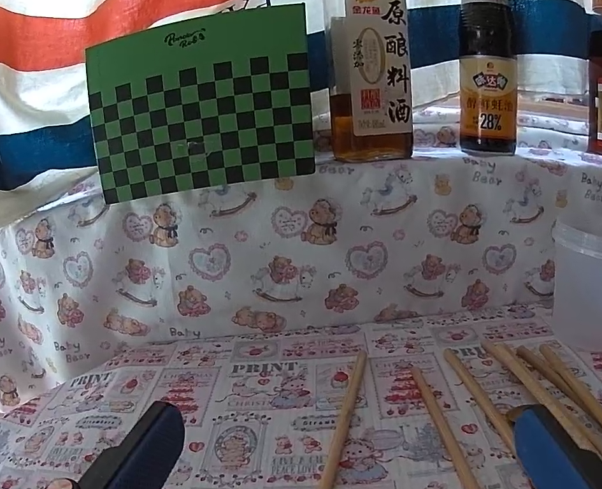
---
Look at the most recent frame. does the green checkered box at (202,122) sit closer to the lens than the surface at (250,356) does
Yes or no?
Yes.
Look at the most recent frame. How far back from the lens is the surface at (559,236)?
272 millimeters.
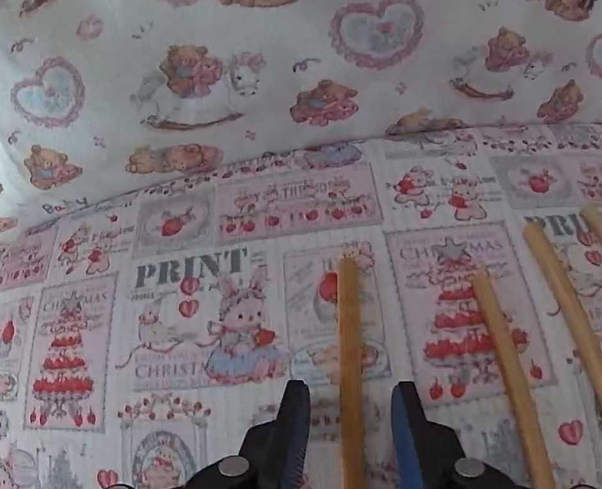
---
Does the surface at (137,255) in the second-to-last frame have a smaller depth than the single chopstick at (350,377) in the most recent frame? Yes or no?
No.
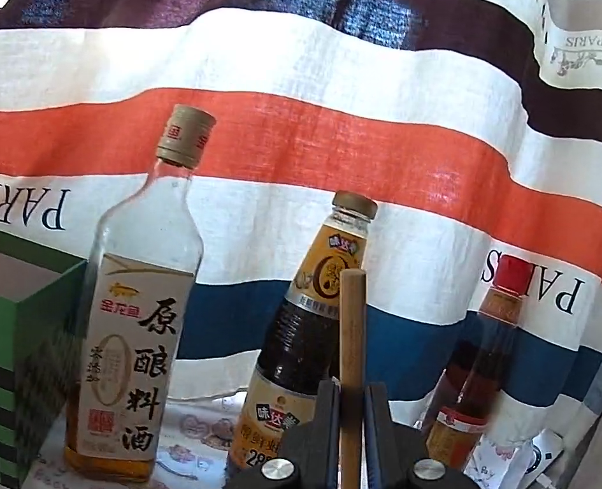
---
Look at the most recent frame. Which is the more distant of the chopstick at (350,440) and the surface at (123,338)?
The surface at (123,338).
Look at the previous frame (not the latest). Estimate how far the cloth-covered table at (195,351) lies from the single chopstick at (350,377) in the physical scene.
61 millimeters.
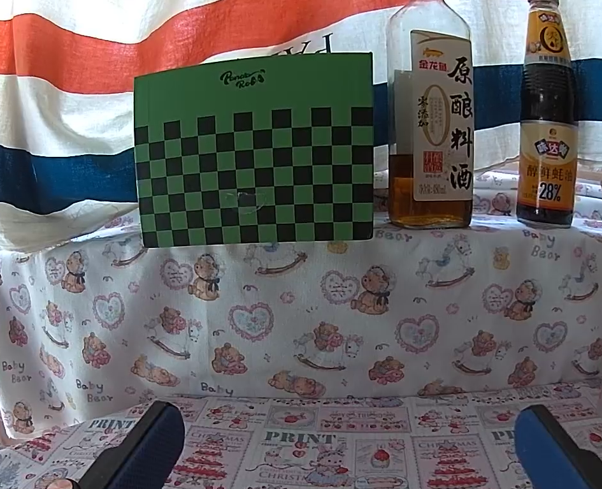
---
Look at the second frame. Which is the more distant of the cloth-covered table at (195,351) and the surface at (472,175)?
The surface at (472,175).
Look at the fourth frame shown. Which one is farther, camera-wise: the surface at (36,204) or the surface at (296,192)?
The surface at (36,204).
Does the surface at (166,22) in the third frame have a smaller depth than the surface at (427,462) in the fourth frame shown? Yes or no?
No.
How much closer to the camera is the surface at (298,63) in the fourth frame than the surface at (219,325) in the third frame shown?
49 millimeters.
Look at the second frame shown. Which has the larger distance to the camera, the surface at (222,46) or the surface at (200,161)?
The surface at (200,161).
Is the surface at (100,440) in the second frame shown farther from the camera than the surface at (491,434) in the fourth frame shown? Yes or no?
No.
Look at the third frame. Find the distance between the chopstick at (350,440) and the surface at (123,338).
161 millimeters.
